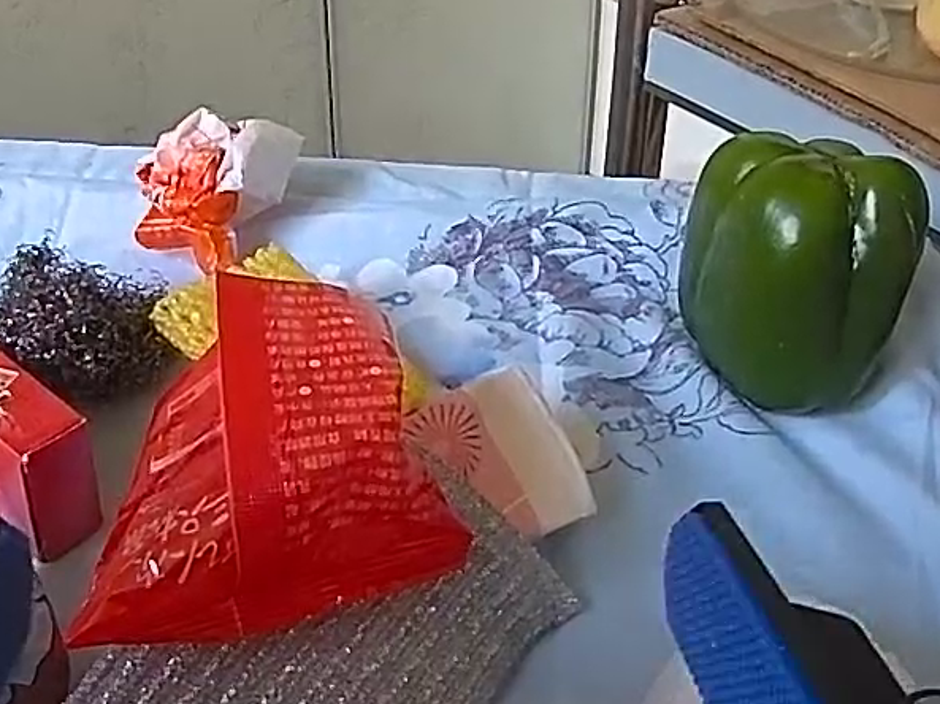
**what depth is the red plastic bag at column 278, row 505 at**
Around 19.2 cm

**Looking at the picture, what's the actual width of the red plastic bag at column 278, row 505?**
Around 8.1 cm

